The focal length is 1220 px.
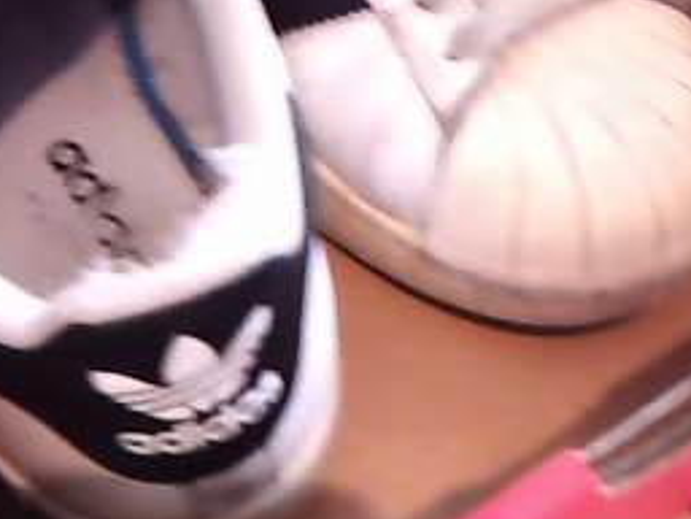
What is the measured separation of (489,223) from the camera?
0.264 meters

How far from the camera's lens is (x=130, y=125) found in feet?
0.974

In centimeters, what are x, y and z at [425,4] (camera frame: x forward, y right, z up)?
(27.5, 1.8, 5.6)

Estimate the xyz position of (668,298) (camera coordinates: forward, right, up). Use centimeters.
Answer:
(30.2, 8.0, -1.0)

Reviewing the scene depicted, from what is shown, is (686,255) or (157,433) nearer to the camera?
(157,433)

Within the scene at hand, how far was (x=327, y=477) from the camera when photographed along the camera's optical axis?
0.908 ft

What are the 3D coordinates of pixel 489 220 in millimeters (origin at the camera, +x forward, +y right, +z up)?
(264, 31, 8)

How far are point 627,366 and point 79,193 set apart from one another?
0.455 ft

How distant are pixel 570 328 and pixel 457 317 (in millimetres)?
28

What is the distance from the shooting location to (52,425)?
0.223 metres

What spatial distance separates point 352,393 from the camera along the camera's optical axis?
0.940 feet

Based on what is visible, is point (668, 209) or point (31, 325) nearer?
point (31, 325)

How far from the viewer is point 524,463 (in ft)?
0.912

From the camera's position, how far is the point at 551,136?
0.259 m

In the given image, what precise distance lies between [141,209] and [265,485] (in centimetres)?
7.5

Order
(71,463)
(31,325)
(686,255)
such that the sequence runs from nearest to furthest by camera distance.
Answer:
(31,325)
(71,463)
(686,255)

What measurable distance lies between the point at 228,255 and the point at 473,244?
0.259 feet

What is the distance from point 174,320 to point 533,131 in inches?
3.75

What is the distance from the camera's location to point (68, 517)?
253 mm

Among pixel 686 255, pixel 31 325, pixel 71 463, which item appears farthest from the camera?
pixel 686 255

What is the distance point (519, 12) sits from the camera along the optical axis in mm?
273

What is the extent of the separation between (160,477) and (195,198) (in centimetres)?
7.7

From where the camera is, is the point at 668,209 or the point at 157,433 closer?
the point at 157,433
